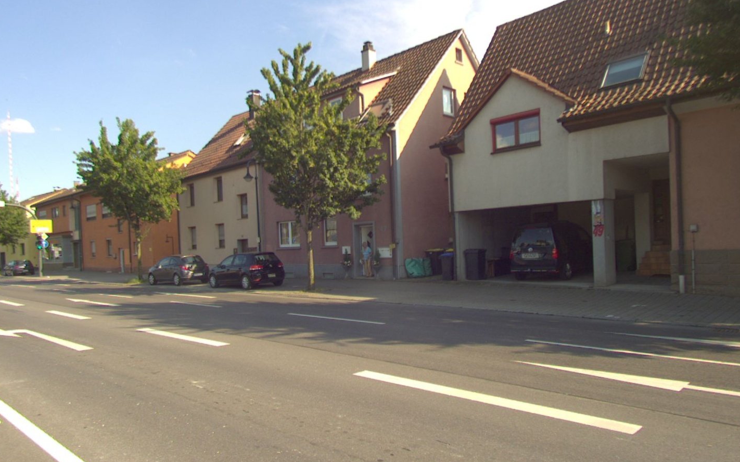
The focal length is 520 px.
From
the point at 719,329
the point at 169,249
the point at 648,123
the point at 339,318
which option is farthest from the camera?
the point at 169,249

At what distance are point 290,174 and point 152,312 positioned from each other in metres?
7.21

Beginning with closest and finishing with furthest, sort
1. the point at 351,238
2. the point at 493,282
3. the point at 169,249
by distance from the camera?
the point at 493,282 < the point at 351,238 < the point at 169,249

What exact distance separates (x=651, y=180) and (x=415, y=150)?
8349 millimetres

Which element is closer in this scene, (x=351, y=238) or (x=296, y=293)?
(x=296, y=293)

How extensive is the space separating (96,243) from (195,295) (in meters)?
28.6

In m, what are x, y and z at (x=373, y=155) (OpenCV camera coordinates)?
(0.14, -2.96, 21.23)

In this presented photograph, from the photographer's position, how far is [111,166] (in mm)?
26301

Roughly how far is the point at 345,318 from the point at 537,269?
7.62m

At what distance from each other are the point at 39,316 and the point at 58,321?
6.28ft

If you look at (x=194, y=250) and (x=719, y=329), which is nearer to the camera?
(x=719, y=329)

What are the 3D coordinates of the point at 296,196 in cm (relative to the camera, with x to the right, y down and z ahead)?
(-271, -122, 1887)

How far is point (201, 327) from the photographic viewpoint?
10505 millimetres

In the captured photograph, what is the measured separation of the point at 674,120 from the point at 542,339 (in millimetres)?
8492

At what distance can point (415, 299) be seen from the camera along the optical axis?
15.4 m

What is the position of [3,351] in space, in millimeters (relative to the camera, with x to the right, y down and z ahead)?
(-5940, 1900, 7972)

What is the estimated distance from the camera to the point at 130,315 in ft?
42.9

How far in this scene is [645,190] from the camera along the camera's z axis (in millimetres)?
17225

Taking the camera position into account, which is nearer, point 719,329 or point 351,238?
point 719,329

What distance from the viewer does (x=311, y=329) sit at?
9.71 meters

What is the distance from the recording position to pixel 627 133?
47.7 feet

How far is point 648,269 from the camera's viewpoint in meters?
16.4

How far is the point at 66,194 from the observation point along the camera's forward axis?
165 ft
